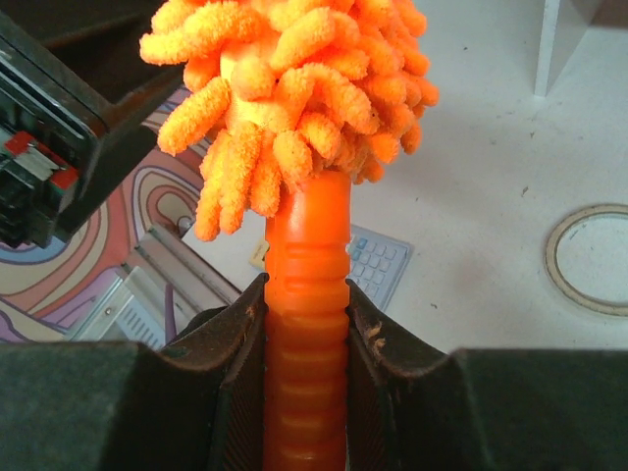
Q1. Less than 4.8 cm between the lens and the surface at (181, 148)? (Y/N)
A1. N

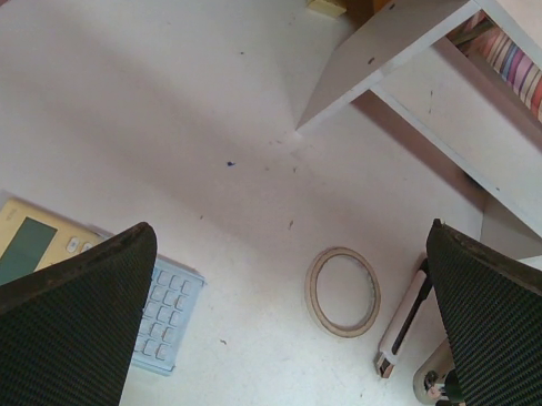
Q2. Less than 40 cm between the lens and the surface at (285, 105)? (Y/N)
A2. N

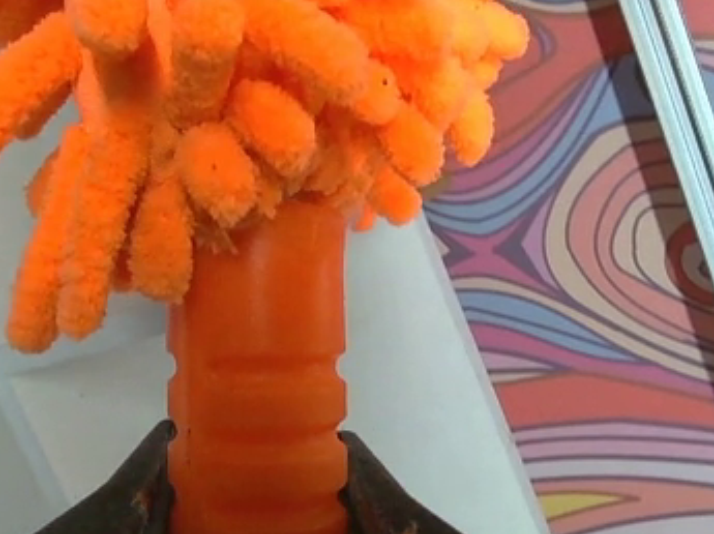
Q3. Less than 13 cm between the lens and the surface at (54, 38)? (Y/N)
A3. Y

